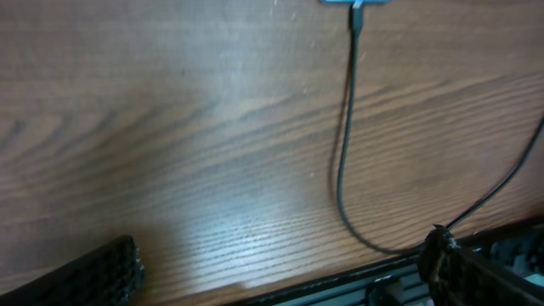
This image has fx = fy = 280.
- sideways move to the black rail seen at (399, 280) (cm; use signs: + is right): 14.8
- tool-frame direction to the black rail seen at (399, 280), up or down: down
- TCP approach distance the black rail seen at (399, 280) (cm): 15.1
